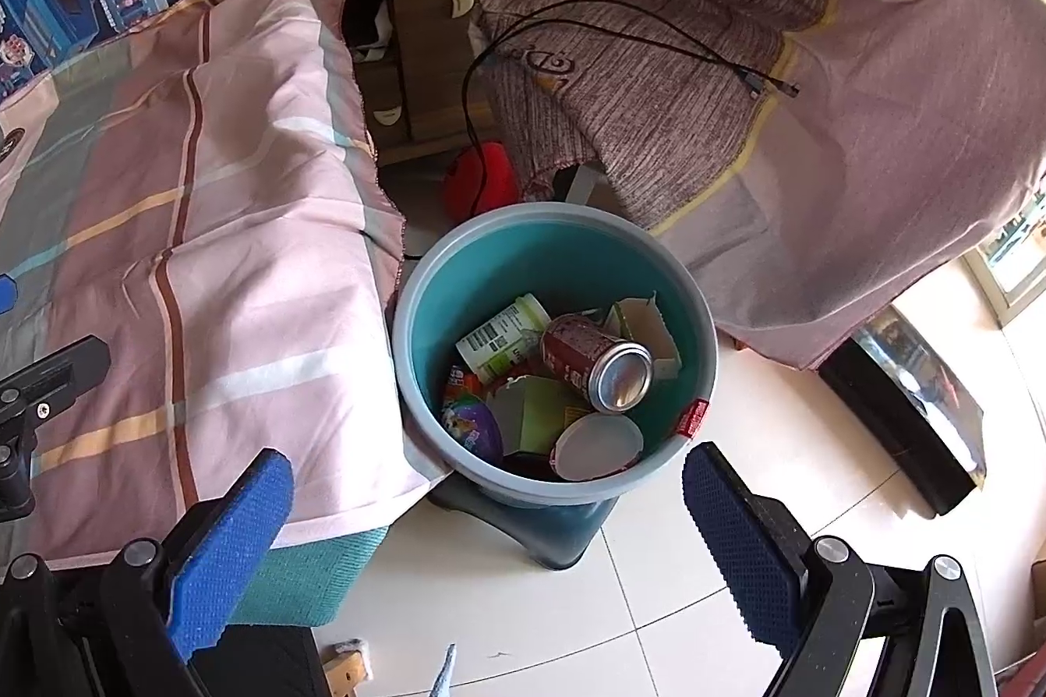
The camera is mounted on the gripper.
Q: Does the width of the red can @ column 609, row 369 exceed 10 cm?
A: no
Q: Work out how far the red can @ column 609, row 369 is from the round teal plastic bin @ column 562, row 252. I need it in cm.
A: 13.3 cm or so.
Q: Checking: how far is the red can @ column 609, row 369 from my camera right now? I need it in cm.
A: About 33.3 cm from the camera.
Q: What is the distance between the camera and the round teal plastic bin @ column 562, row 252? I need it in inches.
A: The round teal plastic bin @ column 562, row 252 sits about 16.7 in away.
